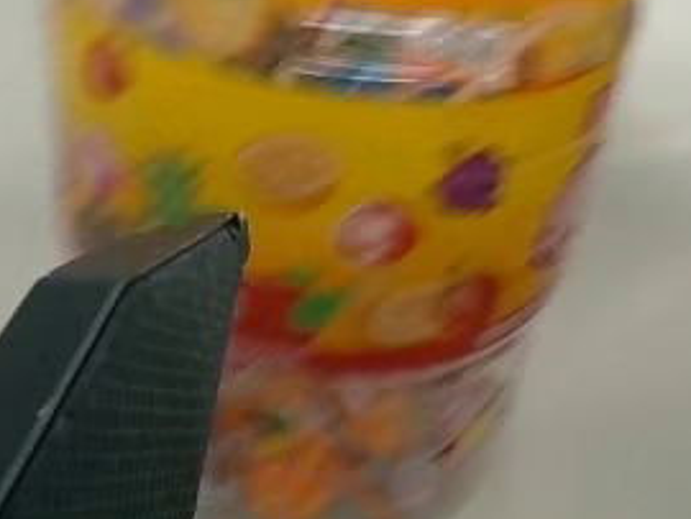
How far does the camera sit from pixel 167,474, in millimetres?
about 81 mm

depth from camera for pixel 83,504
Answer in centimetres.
about 6.8 cm

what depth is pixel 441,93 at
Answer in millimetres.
about 159 mm

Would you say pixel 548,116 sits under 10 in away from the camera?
yep

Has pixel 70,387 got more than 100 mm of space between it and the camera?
nope

